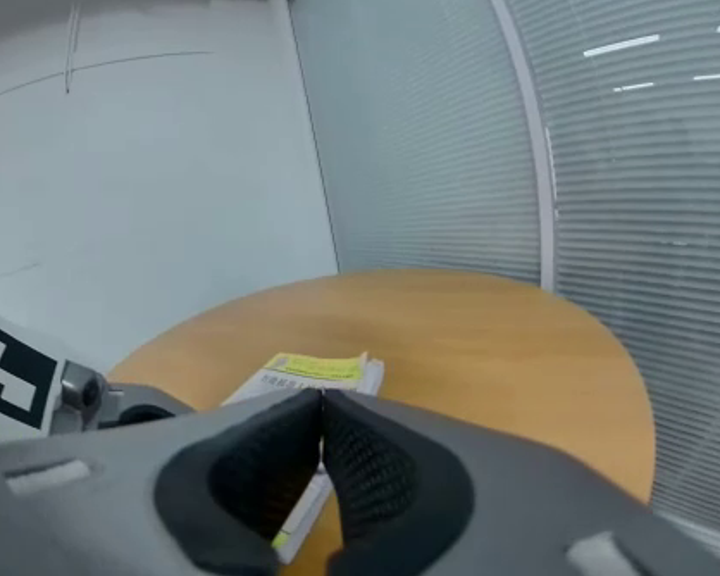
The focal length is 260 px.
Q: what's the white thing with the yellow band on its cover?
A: a book
Q: How far is the book at (314, 378) from where the picture was taken?
A: 0.362 m
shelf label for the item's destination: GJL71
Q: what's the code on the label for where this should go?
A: the label's code is GJL71.
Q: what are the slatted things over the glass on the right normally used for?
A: they're blinds, used to block light and give some privacy.
Q: The spot at pixel (154, 292) — depth?
A: 1.176 m
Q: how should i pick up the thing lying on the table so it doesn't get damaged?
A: grip it firmly by the spine, without bending the pages
